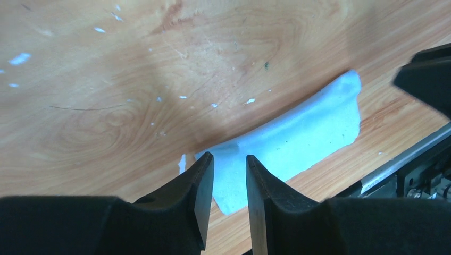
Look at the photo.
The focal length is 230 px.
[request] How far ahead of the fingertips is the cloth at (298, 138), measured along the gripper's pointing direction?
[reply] Approximately 1.3 inches.
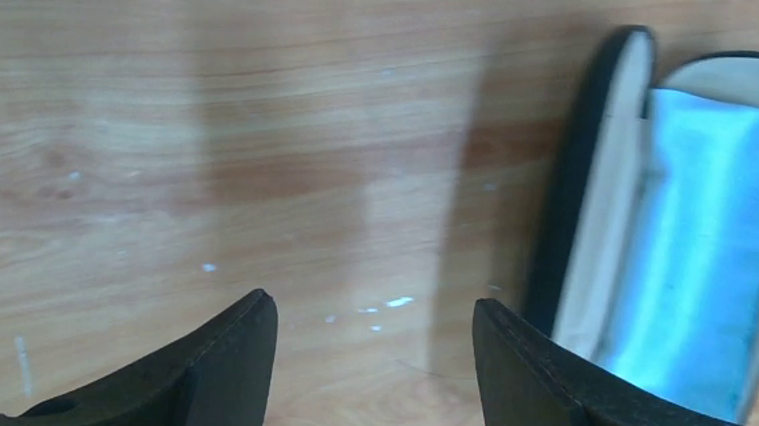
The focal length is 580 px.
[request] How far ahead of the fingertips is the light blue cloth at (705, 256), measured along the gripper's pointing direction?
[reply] Approximately 1.9 inches.
